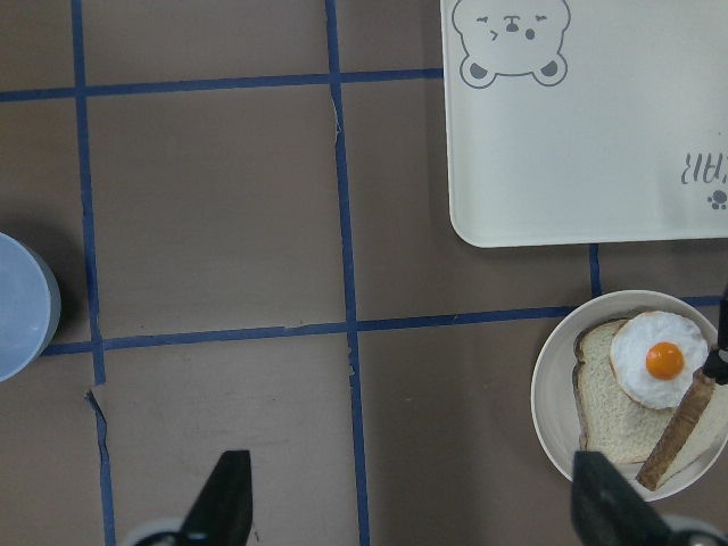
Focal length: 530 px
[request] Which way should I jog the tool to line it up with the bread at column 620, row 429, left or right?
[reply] right
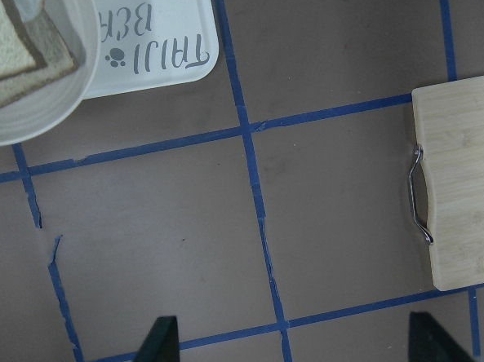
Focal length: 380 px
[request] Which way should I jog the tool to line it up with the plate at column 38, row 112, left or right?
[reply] left
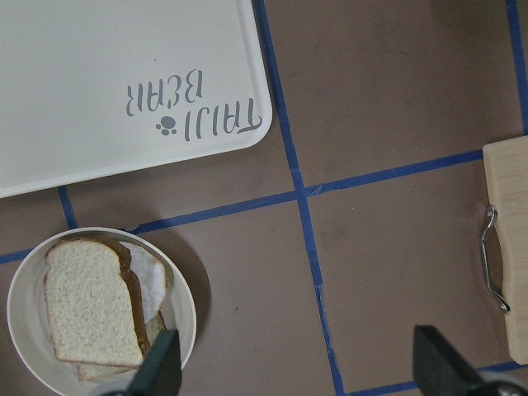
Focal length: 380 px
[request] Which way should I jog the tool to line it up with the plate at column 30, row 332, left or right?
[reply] left
